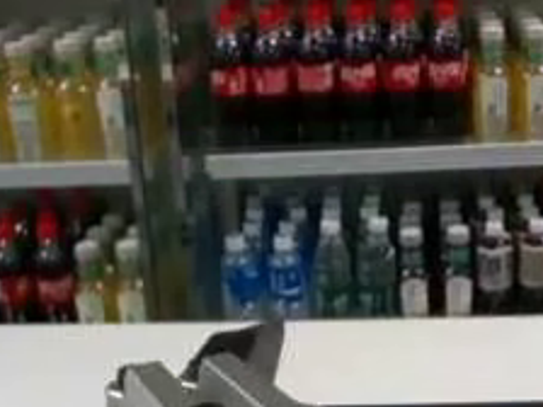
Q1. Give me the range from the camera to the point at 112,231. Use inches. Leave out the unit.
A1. 59.7

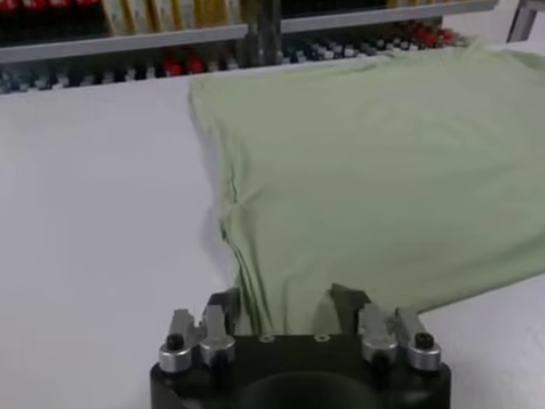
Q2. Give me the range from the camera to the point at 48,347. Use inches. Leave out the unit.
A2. 8.6

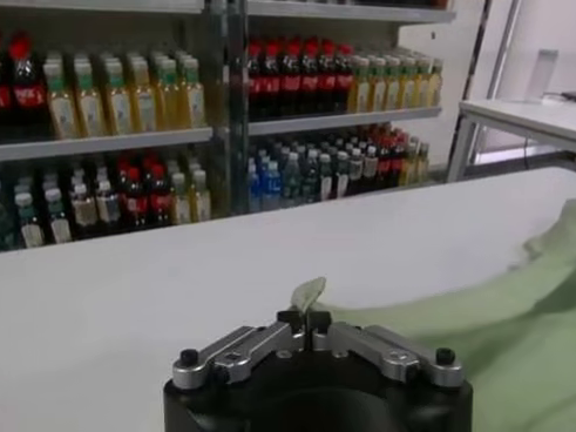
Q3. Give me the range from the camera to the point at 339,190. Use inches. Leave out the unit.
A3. 60.2

